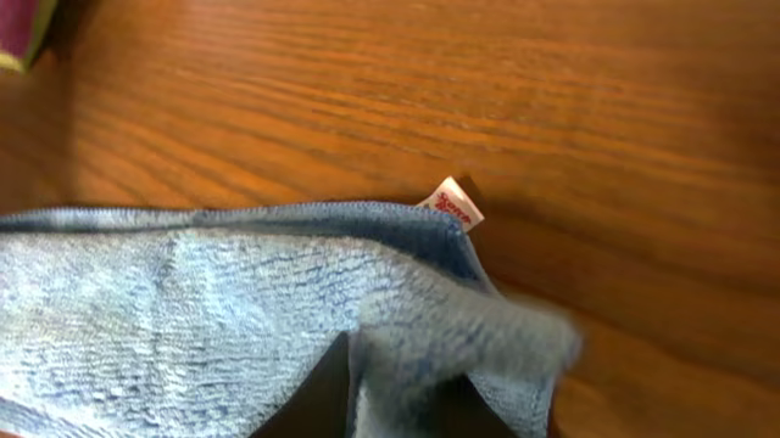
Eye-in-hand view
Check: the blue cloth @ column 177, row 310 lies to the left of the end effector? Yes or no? yes
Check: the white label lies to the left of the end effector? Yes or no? no
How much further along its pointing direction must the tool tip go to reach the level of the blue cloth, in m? 0.065
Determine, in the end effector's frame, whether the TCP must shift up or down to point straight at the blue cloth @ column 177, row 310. down
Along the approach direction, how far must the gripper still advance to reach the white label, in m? 0.073
